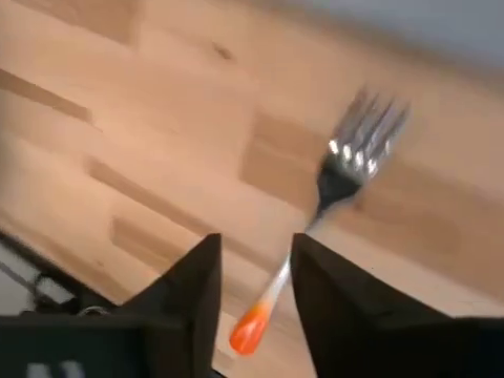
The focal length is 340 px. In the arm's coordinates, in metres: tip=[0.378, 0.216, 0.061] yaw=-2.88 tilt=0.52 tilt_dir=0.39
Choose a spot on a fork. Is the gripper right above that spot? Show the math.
Fork: pixel (345, 172)
Going straight down, the gripper lands at: (316, 183)
Gap right in the picture: about 0.013 m
Gap up in the picture: about 0.008 m
Picture right, in the arm's axes = (cos(yaw), sin(yaw)) = (cos(-2.88), sin(-2.88)) = (-0.966, -0.259)
Picture up, in the arm's axes = (-sin(yaw), cos(yaw)) = (0.259, -0.966)
Move = gap right * picture right + gap up * picture up = 0.013 * (-0.966, -0.259) + 0.008 * (0.259, -0.966) = (-0.010, -0.011) m
New position = tip + move = (0.378, 0.216) + (-0.010, -0.011) = (0.368, 0.205) m
Distance to move = sqrt((-0.010)^2 + (-0.011)^2) = 0.015 m
Lined up (within 0.02 m)? 0.015 < 0.02, so yes
